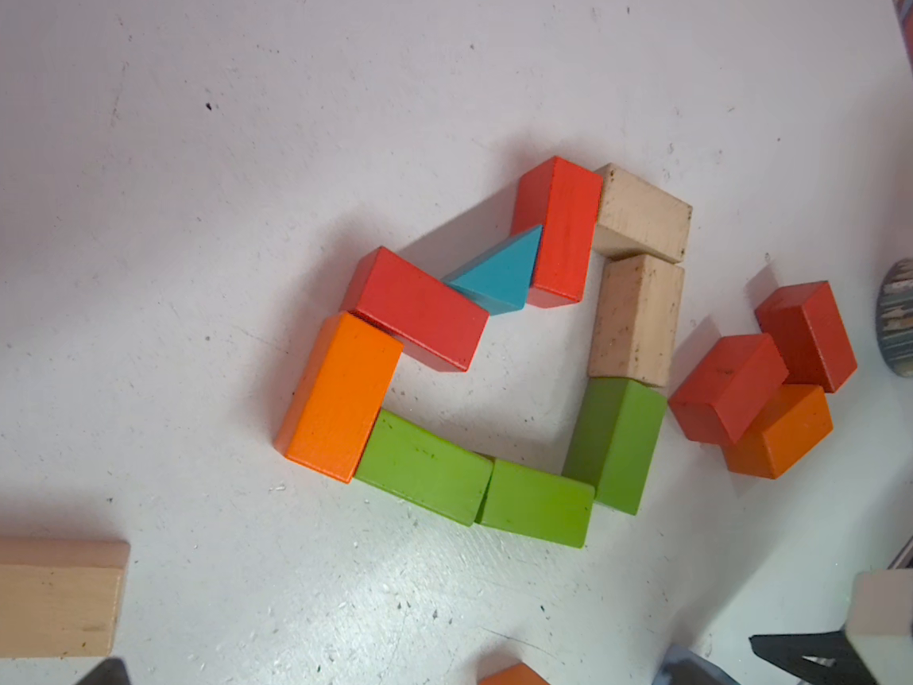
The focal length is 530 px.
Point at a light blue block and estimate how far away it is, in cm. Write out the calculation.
Pixel: (495, 279)
Edge pixels: (491, 250), (523, 306)
Apparent span = √((523 - 491)² + (306 - 250)²) = 64 px
True span ≈ 2.7 cm
Depth = focal length × true span / apparent span = 530 × 2.7 / 64 = 22.4 cm
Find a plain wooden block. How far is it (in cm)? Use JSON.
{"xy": [2, 597], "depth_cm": 17.3}
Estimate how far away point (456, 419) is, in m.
0.264
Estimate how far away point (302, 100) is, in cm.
23.3
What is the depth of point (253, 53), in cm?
22.5
